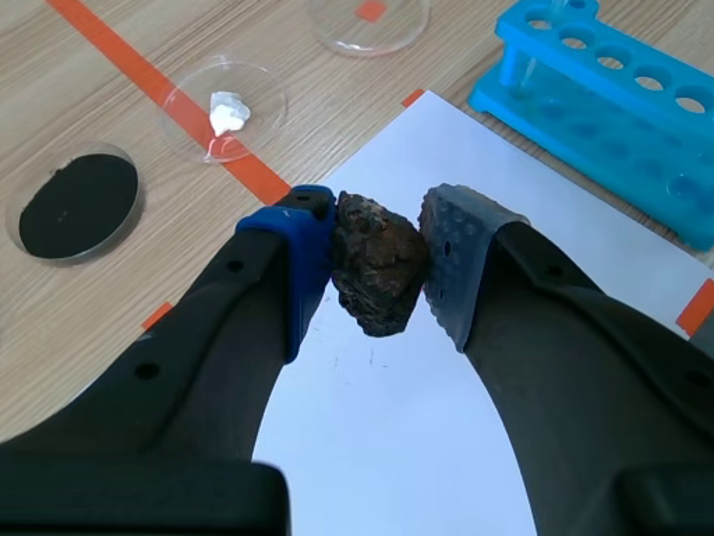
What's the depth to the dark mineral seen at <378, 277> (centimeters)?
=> approximately 13.6 centimeters
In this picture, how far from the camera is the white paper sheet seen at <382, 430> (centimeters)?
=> approximately 27.1 centimeters
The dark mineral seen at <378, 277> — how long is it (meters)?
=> approximately 0.034 meters
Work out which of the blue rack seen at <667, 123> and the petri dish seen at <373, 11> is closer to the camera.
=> the blue rack
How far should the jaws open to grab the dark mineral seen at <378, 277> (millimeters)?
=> approximately 24 millimeters
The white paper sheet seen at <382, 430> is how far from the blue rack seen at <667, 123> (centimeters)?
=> approximately 20.5 centimeters
